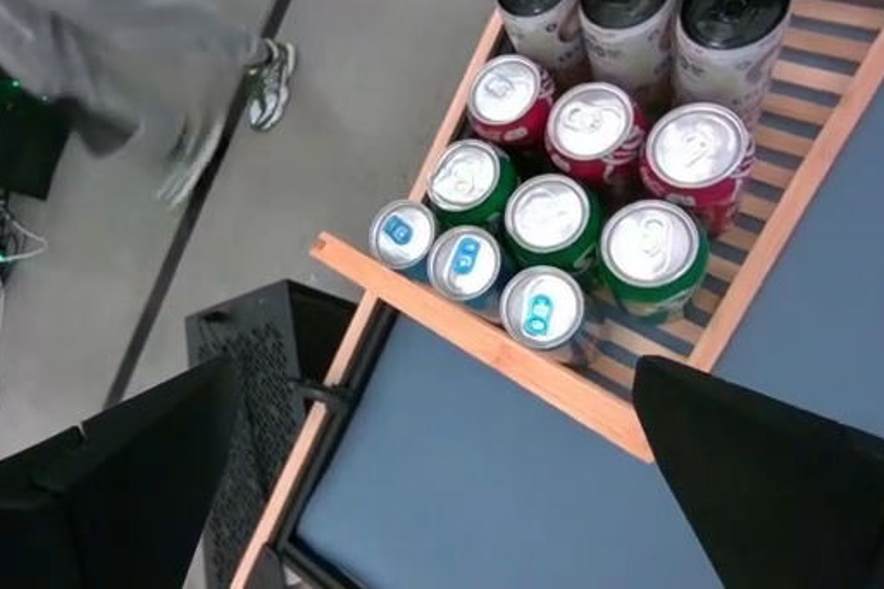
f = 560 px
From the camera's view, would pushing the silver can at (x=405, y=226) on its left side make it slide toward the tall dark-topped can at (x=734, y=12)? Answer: yes
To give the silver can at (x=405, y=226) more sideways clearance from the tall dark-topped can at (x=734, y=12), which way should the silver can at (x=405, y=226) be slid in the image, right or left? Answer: left
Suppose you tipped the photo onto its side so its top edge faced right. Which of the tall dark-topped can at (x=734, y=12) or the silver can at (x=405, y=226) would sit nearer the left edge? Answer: the silver can
